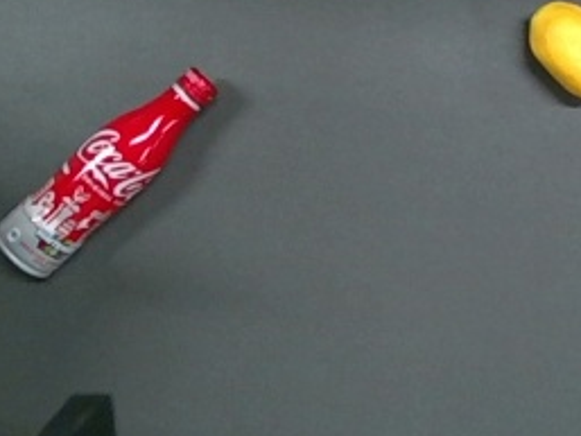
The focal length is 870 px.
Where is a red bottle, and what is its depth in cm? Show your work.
Location: (107, 175)
Edges: (11, 262), (207, 78)
Size in pixels = √((207 - 11)² + (262 - 78)²) = 269 px
Physical size ≈ 19.4 cm
Depth = focal length · physical size / size in pixels = 870 · 19.4 / 269 = 62.7 cm
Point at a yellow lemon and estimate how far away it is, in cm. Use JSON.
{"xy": [577, 50], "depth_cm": 65.2}
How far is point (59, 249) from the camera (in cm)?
63.5
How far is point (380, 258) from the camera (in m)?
0.677
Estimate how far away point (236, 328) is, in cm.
67.1
